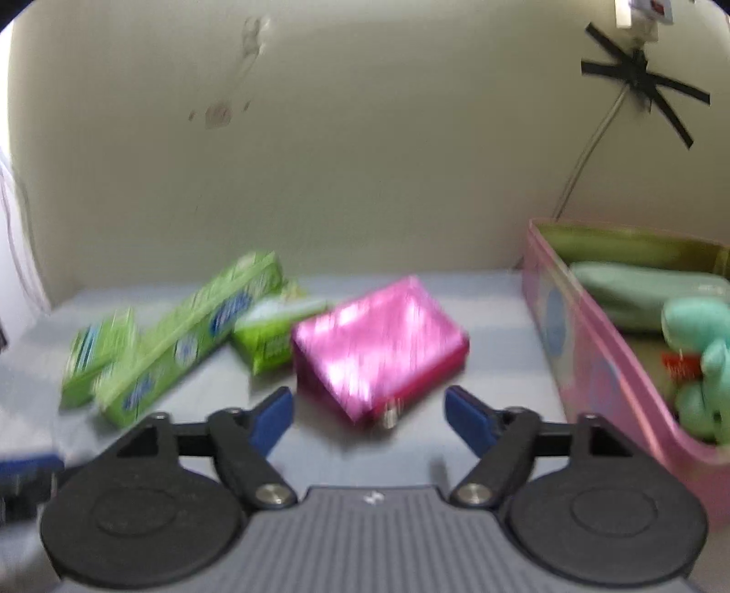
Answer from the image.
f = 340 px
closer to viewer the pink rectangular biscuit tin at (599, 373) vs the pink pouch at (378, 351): pink rectangular biscuit tin
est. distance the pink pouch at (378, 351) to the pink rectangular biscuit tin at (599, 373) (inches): 5
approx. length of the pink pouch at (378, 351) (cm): 11
